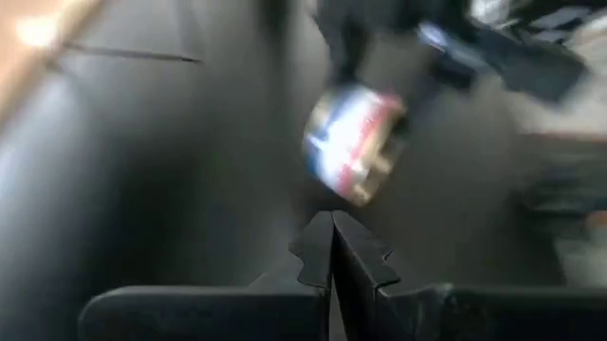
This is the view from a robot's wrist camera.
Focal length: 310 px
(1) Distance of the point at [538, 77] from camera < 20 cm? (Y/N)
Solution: Y
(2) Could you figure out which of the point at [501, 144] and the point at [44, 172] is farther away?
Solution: the point at [501, 144]
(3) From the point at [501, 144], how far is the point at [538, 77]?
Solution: 23.4 cm
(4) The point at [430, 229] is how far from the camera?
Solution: 28.1 cm
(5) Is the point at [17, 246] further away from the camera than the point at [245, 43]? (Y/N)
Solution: N
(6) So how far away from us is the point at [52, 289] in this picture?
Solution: 23.7 cm
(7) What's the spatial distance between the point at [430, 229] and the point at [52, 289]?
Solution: 31.8 cm
